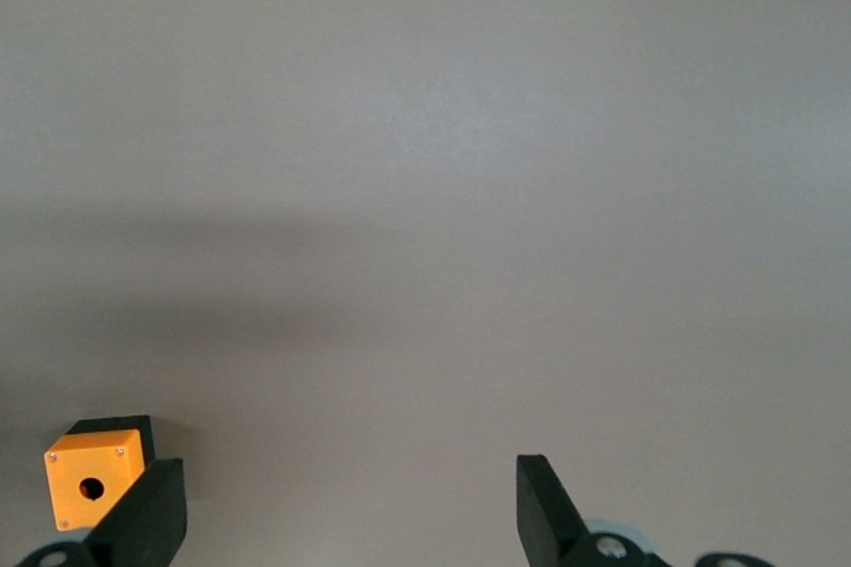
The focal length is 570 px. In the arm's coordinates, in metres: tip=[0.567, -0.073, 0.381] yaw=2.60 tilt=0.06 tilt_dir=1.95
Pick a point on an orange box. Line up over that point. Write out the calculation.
Orange box: pixel (91, 467)
Going straight down, the gripper lands at: (352, 259)
Offset right in the image ≈ -0.237 m
Offset up in the image ≈ -0.173 m
Image right, in the arm's axes = (cos(yaw), sin(yaw)) = (cos(2.60), sin(2.60)) = (-0.857, 0.516)
Image up, in the arm's axes = (-sin(yaw), cos(yaw)) = (-0.516, -0.857)
Move = offset right · image right + offset up · image up = -0.237 · (-0.857, 0.516) + (-0.173) · (-0.516, -0.857) = (0.292, 0.026) m
Target = tip + move = (0.567, -0.073) + (0.292, 0.026) = (0.859, -0.047) m
Distance to move = √(0.292² + 0.026²) = 0.293 m
Lined up before the move (within 0.02 m)? 0.293 ≥ 0.02, so no
